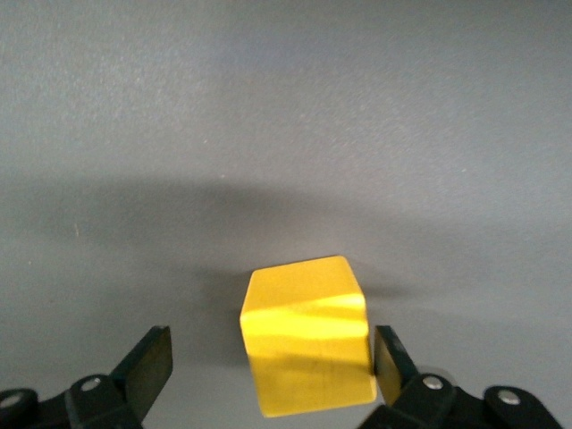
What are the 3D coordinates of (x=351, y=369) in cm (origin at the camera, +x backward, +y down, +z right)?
(-13.3, 5.9, 2.4)

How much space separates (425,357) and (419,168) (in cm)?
10.3

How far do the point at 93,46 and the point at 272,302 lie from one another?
0.141m

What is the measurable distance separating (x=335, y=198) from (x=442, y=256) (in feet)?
0.210

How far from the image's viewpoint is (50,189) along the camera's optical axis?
16.9 cm

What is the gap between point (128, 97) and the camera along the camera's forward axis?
0.161 metres

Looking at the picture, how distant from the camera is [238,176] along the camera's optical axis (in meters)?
0.169

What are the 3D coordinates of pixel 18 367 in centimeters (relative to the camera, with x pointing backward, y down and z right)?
(-18.6, 8.3, -14.7)

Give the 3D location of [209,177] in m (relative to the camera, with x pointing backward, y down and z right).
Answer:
(-0.169, -0.019, -0.038)

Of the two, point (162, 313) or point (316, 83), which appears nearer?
point (316, 83)

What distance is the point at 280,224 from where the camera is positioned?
17.4 cm

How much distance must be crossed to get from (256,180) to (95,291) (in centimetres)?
10.3

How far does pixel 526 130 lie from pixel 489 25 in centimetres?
5.3

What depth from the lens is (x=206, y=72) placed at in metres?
0.160

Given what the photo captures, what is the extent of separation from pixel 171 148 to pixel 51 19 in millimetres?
77

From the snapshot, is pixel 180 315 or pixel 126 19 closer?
pixel 126 19

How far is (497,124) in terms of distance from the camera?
0.545 feet

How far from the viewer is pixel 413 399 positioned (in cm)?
9.6

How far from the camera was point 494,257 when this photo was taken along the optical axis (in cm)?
17.9

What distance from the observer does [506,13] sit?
0.515ft

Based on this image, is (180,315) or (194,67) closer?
(194,67)
